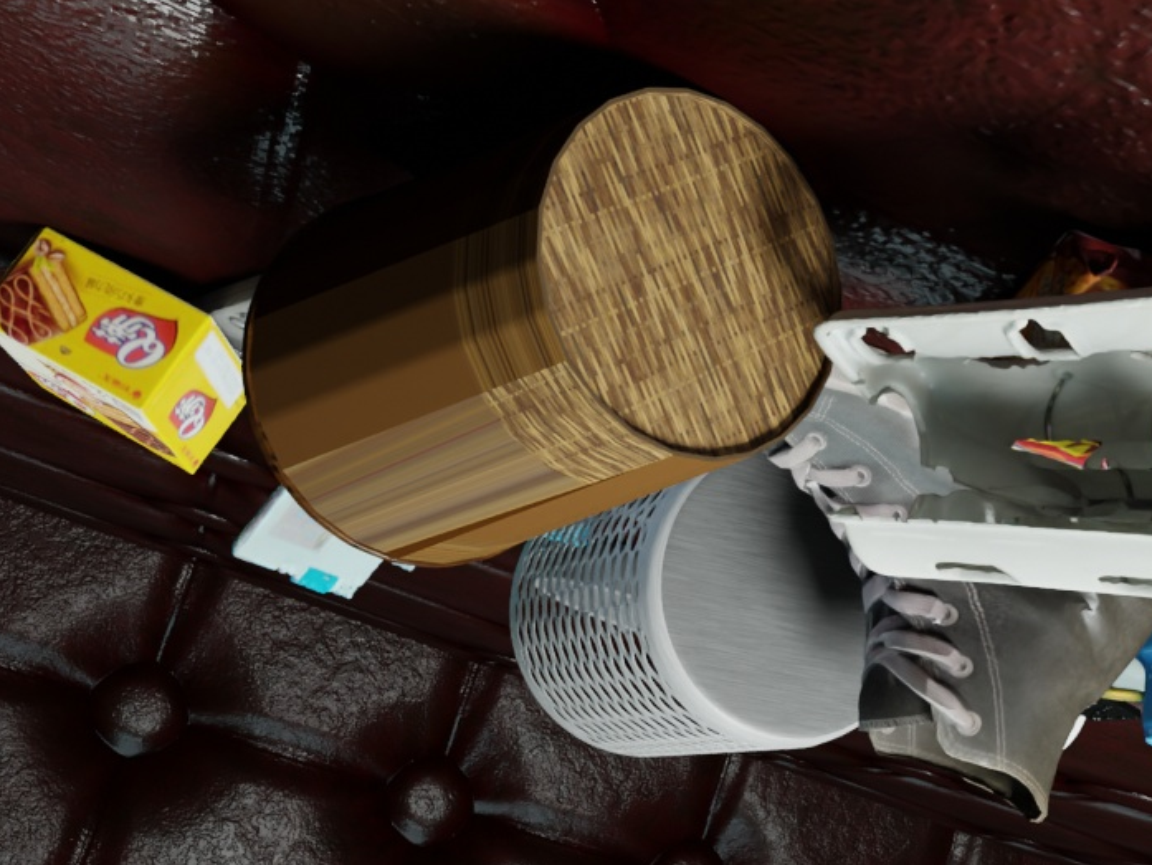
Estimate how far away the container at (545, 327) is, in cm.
47.0
